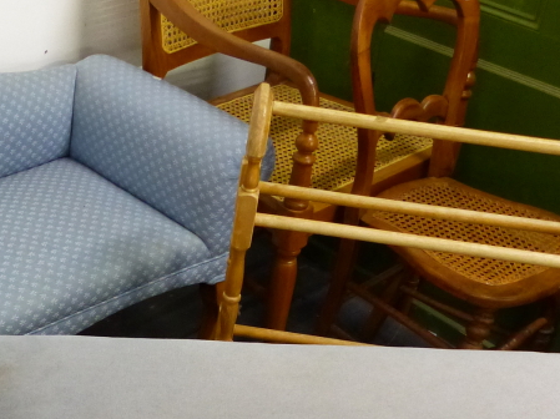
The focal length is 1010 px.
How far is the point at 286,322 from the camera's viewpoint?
244 centimetres

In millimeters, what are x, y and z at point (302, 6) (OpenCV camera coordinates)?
(55, -556, 2926)

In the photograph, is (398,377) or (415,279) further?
(415,279)

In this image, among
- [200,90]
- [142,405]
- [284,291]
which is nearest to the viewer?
[142,405]

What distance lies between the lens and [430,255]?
2.18m

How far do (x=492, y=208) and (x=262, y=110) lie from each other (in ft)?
2.86

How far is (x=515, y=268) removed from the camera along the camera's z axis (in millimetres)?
2186

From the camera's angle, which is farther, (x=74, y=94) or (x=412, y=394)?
(x=74, y=94)

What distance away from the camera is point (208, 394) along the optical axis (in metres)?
1.44

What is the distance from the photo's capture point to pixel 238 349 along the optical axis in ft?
5.12

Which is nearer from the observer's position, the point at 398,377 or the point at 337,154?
the point at 398,377

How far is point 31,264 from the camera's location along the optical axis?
196cm

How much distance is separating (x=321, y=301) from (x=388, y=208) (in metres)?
1.02

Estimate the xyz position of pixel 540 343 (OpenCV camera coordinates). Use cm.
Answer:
(59, 31, 241)

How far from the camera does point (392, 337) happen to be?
2676 millimetres

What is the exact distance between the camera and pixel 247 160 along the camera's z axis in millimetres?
1693

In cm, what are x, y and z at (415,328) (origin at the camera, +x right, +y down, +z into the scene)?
(31, 28, 239)

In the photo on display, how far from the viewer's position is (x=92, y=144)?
235cm

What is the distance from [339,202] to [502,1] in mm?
980

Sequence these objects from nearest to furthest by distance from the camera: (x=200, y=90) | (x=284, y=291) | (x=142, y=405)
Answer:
(x=142, y=405)
(x=284, y=291)
(x=200, y=90)

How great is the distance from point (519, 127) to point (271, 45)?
689 millimetres

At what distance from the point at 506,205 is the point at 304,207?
533 mm

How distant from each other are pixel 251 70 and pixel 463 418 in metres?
1.73
